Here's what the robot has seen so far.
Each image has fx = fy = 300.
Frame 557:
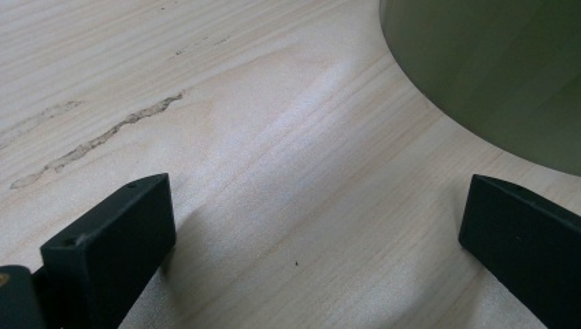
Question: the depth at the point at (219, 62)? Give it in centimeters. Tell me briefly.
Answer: It's 13.0 centimeters away.

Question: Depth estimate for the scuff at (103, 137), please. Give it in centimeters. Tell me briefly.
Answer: Its depth is about 11.3 centimeters.

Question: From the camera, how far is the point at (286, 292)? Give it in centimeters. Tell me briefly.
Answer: Somewhere near 8.8 centimeters.

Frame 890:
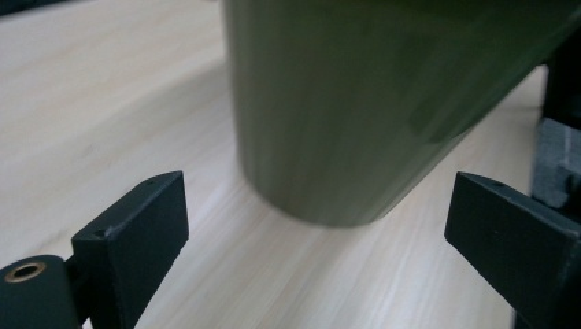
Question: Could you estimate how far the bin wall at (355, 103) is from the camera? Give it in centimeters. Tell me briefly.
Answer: The bin wall at (355, 103) sits about 13.5 centimeters away.

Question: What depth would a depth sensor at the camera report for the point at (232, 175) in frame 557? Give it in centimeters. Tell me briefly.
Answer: 10.6 centimeters.

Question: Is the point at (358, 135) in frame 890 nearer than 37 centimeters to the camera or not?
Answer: yes

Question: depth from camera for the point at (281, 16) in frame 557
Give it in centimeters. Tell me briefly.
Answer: Depth: 14.4 centimeters.

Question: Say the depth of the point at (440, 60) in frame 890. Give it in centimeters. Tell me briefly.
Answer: 11.1 centimeters from the camera.

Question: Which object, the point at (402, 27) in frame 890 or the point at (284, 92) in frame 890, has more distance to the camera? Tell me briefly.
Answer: The point at (284, 92) in frame 890 is further.

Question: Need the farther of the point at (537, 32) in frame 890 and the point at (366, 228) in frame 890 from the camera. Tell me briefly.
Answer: The point at (366, 228) in frame 890 is the more distant one.

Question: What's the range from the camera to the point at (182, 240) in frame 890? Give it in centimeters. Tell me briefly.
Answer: It's roughly 9.4 centimeters from the lens.

